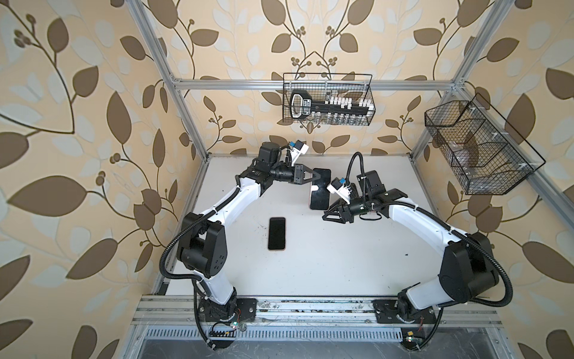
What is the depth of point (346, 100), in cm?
82.5
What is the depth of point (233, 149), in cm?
123.5
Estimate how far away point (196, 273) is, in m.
0.52
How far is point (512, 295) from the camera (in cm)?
39.5
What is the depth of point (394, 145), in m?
1.21
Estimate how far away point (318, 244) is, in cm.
90.8
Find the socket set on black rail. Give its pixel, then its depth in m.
(329, 111), 0.878 m
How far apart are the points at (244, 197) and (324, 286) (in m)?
0.49
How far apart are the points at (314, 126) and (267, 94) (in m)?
0.28
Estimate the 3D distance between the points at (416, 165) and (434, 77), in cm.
48.4
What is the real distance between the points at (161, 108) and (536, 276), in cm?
139.1
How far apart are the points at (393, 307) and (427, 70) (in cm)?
91.7
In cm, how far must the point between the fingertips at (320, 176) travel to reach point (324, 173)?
2.2
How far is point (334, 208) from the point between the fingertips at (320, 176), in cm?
11.7
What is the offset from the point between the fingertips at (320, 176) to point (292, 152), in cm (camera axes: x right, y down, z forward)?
-9.6, -8.2, -1.4
